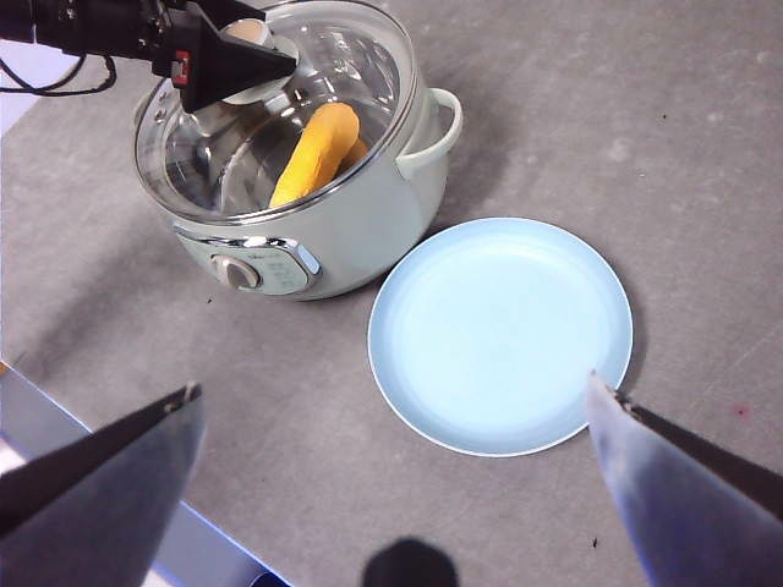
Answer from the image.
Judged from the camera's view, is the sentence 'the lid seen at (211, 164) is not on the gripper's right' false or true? true
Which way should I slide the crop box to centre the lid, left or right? left
